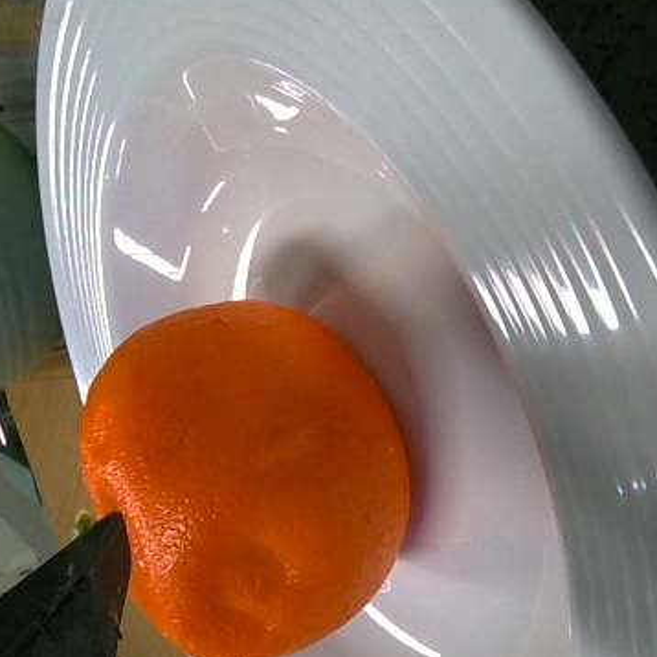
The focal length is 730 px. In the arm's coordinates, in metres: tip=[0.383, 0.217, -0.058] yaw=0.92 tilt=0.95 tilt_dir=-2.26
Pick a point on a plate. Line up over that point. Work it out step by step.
Plate: pixel (355, 171)
Spot straight below the gripper: (447, 514)
Offset right in the image ≈ -0.048 m
Offset up in the image ≈ 0.036 m
Image right, in the arm's axes = (cos(yaw), sin(yaw)) = (cos(0.92), sin(0.92)) = (0.606, 0.796)
Image up, in the arm's axes = (-sin(yaw), cos(yaw)) = (-0.796, 0.606)
Move = offset right * image right + offset up * image up = -0.048 * (0.606, 0.796) + 0.036 * (-0.796, 0.606) = (-0.058, -0.016) m
New position = tip + move = (0.383, 0.217) + (-0.058, -0.016) = (0.325, 0.201) m
Length of the move = sqrt((-0.058)^2 + (-0.016)^2) = 0.060 m
Lined up already (within 0.02 m)? 0.060 >= 0.02, so no
